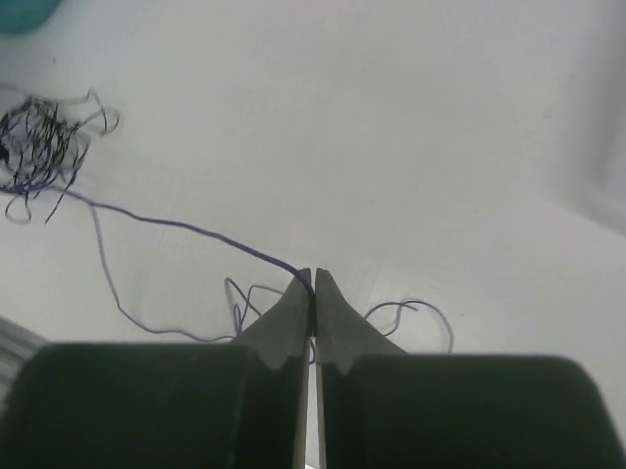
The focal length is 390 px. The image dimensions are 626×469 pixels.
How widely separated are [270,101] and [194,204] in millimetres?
142

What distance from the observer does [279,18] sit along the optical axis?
1.461ft

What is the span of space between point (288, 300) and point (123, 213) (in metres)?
0.37

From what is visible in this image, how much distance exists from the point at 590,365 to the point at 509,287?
0.11m

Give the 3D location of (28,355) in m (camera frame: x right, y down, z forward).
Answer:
(-0.297, 0.126, 0.402)

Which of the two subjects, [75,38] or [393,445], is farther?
[75,38]

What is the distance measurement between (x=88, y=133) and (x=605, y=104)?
1.852 feet

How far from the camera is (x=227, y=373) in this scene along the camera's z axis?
0.03 m

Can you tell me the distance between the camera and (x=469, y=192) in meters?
0.41

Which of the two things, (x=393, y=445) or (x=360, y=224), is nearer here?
(x=393, y=445)

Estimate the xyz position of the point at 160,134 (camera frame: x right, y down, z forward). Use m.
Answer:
(-0.170, -0.112, 0.433)

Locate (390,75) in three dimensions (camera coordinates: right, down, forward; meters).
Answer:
(0.086, -0.177, 0.430)

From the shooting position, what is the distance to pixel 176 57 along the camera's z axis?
445 mm

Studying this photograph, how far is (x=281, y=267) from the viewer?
40.8 cm

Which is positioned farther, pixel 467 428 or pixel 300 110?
pixel 300 110

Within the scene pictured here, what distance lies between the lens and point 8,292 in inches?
16.17

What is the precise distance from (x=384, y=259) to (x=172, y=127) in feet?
0.90

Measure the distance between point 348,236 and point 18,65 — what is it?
430mm

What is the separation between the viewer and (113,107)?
0.44 metres

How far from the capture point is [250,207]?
41.8 cm

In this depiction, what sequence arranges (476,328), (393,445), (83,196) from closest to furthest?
(393,445)
(476,328)
(83,196)

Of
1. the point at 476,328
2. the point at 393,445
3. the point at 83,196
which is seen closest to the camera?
the point at 393,445

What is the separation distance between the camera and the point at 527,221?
1.330 ft
